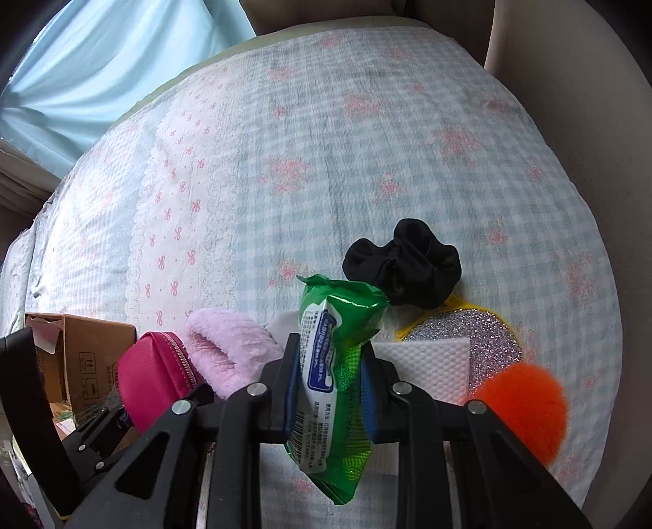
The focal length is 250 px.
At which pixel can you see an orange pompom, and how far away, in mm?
(522,403), 83 mm

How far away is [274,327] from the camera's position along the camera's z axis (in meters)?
0.183

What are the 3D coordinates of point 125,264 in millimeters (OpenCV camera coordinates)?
(-268, -19, 250)

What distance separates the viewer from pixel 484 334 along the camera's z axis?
0.140 metres

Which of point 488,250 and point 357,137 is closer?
point 488,250

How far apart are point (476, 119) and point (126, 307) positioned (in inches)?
18.20

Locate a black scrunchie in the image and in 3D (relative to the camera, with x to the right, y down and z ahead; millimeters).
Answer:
(408, 265), at (45, -8, 135)

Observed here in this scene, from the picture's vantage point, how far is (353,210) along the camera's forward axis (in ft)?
0.647

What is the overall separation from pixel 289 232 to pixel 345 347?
13.2cm

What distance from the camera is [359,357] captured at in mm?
99

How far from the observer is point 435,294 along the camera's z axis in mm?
137

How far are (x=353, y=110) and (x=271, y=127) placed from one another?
9.3 cm

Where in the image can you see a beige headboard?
[591,102]

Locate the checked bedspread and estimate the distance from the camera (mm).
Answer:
(326, 163), 214 mm

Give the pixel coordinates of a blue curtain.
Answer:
(102, 61)

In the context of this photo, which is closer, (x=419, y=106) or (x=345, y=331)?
(x=345, y=331)

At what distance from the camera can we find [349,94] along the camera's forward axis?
23.1 centimetres

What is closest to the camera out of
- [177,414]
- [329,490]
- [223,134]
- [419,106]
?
[177,414]

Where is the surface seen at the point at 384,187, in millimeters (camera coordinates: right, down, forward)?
(48, -76, 196)

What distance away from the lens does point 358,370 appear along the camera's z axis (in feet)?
0.319

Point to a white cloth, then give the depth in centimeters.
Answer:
(432, 366), 13.5 centimeters

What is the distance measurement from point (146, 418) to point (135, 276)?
19.2 centimetres

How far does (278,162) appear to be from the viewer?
0.227m
